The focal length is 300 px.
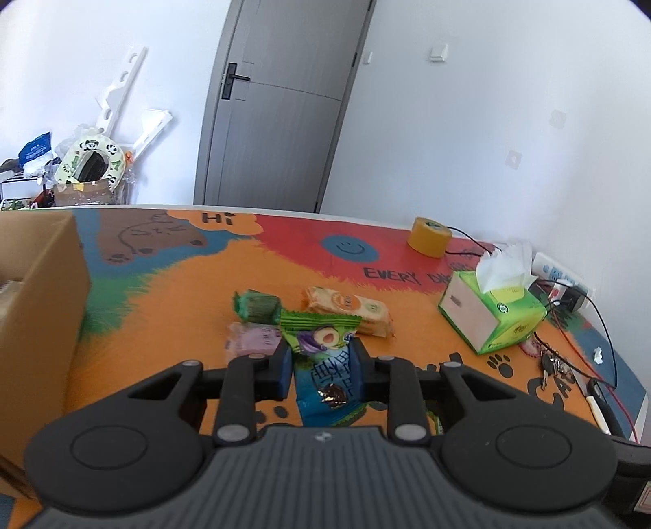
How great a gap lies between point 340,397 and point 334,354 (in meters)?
0.02

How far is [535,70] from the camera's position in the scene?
576mm

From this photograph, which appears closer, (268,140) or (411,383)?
(411,383)

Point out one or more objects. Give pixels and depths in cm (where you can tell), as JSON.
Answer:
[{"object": "yellow tape roll", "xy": [429, 241], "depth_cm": 52.6}, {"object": "pink wrapped cake", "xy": [254, 340], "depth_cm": 22.9}, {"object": "green wrapped candy", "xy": [256, 305], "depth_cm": 25.4}, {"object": "green tissue box", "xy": [494, 313], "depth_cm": 29.1}, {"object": "orange cracker pack", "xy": [350, 309]}, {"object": "open cardboard box", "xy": [37, 292]}]

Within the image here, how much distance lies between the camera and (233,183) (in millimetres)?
1791

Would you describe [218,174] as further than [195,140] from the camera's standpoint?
Yes

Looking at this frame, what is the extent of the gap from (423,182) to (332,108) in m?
0.98

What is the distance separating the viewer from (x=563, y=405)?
0.26 m

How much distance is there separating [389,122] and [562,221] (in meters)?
0.99

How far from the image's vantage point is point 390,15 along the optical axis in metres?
1.22

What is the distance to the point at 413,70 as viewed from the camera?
1112 millimetres

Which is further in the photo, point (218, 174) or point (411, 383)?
point (218, 174)

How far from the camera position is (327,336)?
144 millimetres

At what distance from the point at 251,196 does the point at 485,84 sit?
1.51 metres

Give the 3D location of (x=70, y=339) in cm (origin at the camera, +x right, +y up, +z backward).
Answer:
(-18.3, -4.9, -15.9)

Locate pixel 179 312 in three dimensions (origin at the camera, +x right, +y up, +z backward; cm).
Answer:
(-13.7, -3.8, -26.5)

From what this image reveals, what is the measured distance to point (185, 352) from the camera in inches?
8.96

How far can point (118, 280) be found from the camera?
0.28 meters
